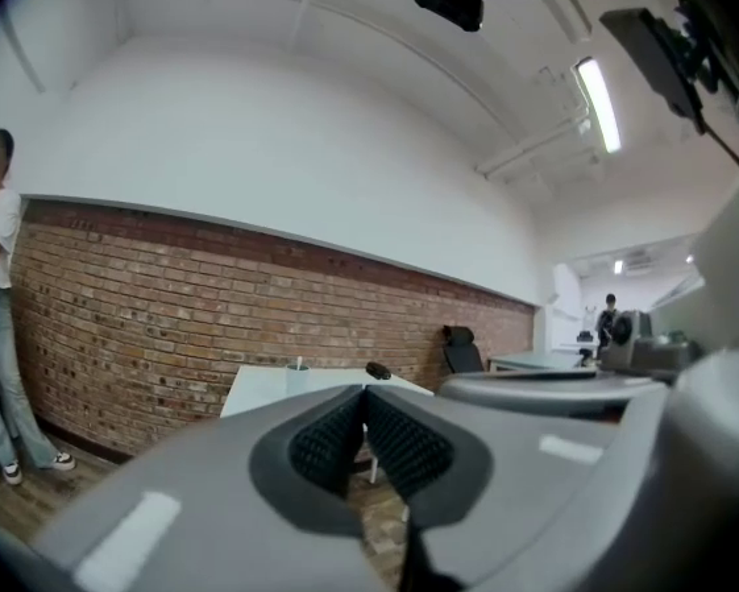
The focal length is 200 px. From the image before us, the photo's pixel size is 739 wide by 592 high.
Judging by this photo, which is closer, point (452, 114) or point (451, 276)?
point (451, 276)

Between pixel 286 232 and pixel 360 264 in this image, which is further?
pixel 360 264

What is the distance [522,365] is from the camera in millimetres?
1492

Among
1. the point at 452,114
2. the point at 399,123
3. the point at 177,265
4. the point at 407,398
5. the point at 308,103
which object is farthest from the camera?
the point at 452,114

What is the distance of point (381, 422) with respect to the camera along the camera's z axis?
0.305ft

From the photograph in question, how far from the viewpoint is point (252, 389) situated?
2.022 feet

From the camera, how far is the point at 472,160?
1828mm

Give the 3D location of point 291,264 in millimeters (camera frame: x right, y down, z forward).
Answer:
(-407, -165, 987)

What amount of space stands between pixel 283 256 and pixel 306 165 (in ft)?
1.70

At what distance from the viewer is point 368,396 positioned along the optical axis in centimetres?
10.3

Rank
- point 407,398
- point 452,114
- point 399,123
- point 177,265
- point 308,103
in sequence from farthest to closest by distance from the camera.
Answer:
1. point 452,114
2. point 399,123
3. point 308,103
4. point 177,265
5. point 407,398

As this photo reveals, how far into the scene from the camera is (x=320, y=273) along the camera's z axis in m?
1.06

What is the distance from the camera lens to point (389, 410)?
0.09 meters

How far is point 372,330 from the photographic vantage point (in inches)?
46.77

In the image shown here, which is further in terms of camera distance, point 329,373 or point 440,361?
point 440,361

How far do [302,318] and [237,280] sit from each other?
378 mm

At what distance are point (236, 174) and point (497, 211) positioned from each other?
242.7 centimetres

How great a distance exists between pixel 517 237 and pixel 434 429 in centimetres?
287.0

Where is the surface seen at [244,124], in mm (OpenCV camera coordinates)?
(-677, -942, 751)

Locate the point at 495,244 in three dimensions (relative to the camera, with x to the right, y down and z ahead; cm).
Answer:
(128.6, -50.6, 180.6)

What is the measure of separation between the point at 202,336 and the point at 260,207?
673 mm

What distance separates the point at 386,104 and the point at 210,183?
1.55 m

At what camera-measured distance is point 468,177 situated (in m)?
1.71
